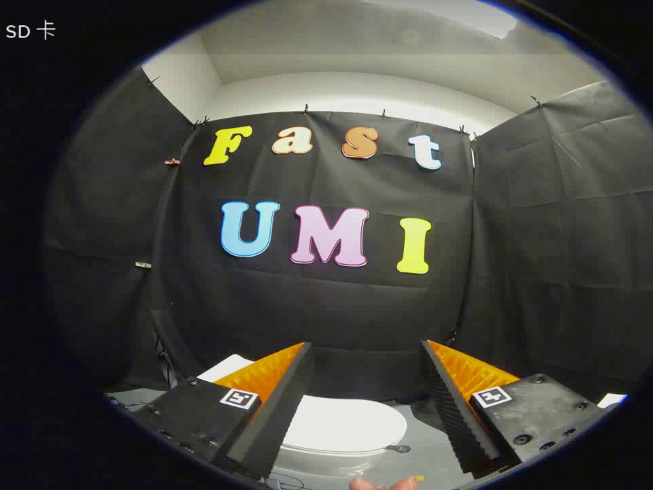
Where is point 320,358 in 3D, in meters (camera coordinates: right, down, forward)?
(-0.061, 0.687, 1.024)

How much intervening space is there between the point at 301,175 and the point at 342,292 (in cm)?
72.7

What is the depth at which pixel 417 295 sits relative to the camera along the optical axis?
1.004 metres

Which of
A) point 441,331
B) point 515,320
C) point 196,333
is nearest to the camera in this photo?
point 515,320

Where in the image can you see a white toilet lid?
(343, 425)

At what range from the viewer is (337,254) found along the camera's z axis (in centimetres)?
106.8

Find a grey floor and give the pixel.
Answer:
(418,456)

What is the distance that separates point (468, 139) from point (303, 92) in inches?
50.26

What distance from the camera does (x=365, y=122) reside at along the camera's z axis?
1.136 m

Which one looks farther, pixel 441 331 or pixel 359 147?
pixel 359 147

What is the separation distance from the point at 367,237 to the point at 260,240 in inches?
21.61

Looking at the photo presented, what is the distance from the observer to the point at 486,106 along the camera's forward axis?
1.230m

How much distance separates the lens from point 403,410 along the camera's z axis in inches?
37.86

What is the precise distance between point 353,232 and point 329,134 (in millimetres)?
697

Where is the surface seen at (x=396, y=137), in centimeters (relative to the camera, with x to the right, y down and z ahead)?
(38.4, -74.4, 110.6)

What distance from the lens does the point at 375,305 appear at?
1.022 meters

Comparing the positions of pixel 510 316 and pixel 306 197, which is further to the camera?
pixel 306 197

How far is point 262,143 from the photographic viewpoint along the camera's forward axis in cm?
116.4

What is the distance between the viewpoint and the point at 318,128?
1157mm
